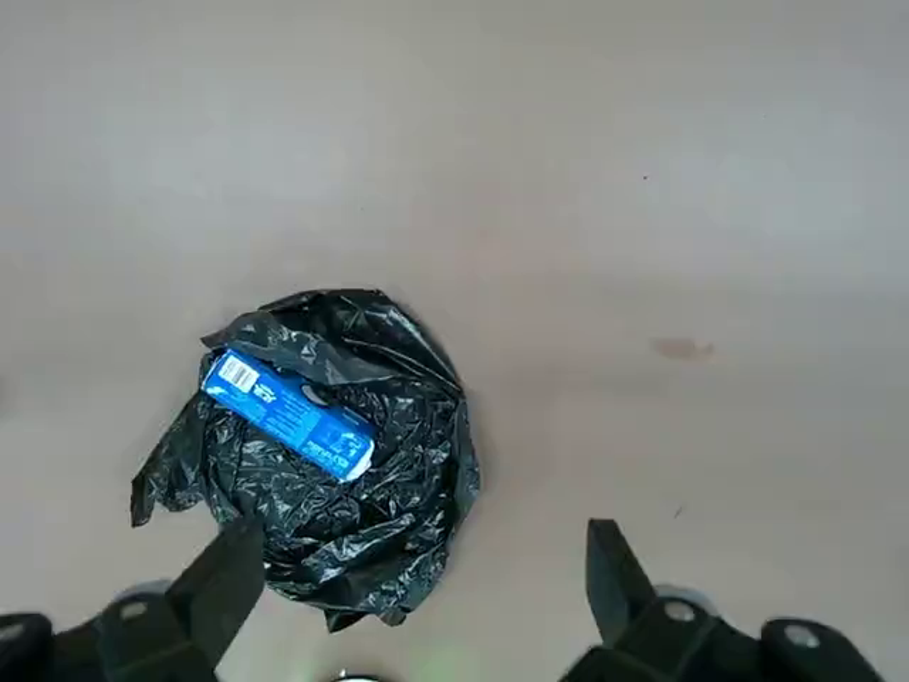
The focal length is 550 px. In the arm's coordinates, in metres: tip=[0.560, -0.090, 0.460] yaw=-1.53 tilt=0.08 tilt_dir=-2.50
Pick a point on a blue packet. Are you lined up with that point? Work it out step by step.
Blue packet: pixel (330, 436)
Where the gripper would land: (437, 314)
Gap right in the image ≈ -0.112 m
Gap up in the image ≈ -0.121 m
Image right, in the arm's axes = (cos(yaw), sin(yaw)) = (cos(-1.53), sin(-1.53)) = (0.041, -0.999)
Image up, in the arm's axes = (-sin(yaw), cos(yaw)) = (0.999, 0.041)
Move = gap right × image right + gap up × image up = -0.112 × (0.041, -0.999) + (-0.121) × (0.999, 0.041) = (-0.125, 0.107) m
Target = tip + move = (0.560, -0.090) + (-0.125, 0.107) = (0.435, 0.017) m
Distance to move = √((-0.125)² + 0.107²) = 0.165 m
Lined up (within 0.02 m)? 0.165 ≥ 0.02, so no
